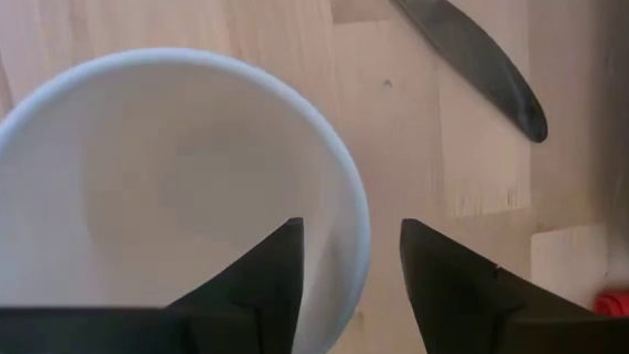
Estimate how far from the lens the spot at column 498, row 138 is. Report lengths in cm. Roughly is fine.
17 centimetres

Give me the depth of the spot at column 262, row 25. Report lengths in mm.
155 millimetres

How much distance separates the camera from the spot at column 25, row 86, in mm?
151 millimetres

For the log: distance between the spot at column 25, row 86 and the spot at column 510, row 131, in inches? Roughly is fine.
9 inches

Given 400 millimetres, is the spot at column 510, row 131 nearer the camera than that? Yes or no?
yes

